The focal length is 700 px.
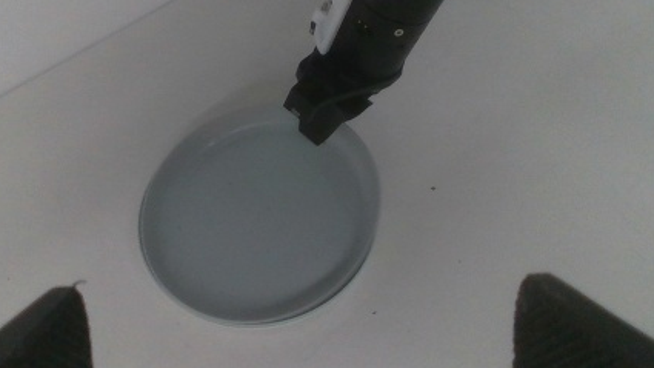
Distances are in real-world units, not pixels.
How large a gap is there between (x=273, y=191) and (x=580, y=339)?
49.7cm

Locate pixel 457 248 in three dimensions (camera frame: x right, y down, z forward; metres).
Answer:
(0.102, 0.050, 0.558)

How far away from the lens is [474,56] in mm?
667

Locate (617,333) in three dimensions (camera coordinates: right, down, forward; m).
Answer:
(0.039, 0.020, 0.098)

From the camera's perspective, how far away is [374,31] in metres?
0.430

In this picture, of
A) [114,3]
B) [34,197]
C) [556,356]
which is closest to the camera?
[556,356]

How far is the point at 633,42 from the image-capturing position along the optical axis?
26.56 inches

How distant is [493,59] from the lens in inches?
26.20

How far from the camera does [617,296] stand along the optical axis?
1.748 feet

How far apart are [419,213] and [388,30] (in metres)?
0.194

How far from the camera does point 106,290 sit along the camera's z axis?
1.769 feet

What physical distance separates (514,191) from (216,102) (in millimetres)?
281

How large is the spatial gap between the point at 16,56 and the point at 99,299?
25.4 cm

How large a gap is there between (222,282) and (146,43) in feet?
0.962

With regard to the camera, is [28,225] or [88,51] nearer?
[28,225]

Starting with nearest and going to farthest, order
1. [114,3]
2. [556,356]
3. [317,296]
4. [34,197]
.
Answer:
[556,356], [317,296], [34,197], [114,3]

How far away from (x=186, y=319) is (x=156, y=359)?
0.119 ft

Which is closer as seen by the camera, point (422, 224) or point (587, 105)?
point (422, 224)

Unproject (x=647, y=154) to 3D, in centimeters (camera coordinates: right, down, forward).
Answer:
(26.6, -2.5, 60.4)

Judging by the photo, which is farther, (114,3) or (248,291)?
(114,3)

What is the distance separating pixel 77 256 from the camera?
1.830ft

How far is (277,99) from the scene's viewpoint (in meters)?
0.657

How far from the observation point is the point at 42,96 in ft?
2.159
